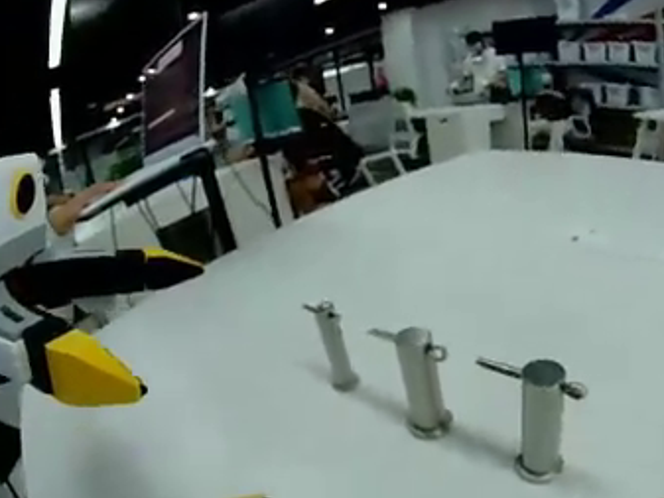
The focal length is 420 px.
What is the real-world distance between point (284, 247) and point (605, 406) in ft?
1.616

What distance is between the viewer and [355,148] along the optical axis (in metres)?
2.373

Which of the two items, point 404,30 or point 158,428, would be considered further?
point 404,30

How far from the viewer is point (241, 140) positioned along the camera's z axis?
6.322 feet

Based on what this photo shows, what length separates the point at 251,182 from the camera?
6.994ft

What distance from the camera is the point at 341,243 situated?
570 millimetres

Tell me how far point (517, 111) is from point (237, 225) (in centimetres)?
291.9

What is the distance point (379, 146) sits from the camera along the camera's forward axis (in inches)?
98.17

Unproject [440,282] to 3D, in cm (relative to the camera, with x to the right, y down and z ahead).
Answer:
(10.4, 3.2, 39.3)

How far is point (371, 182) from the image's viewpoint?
7.936 ft

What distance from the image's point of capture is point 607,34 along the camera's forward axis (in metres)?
3.871

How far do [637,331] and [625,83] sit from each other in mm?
5191

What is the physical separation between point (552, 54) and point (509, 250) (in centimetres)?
536.7

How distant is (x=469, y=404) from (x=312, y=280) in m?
0.270

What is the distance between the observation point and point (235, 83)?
6.148 ft

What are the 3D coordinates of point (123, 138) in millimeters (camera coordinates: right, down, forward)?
(-2792, -1505, 4859)

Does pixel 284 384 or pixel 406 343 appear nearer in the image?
pixel 406 343

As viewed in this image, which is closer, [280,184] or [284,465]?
[284,465]

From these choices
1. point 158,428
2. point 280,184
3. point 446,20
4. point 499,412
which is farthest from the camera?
point 446,20

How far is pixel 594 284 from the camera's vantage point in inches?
12.47

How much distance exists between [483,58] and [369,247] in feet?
15.460

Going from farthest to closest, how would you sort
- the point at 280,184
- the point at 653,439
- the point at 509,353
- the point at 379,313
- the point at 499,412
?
1. the point at 280,184
2. the point at 379,313
3. the point at 509,353
4. the point at 499,412
5. the point at 653,439

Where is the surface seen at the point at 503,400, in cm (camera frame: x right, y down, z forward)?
(10.1, 9.0, 22.2)
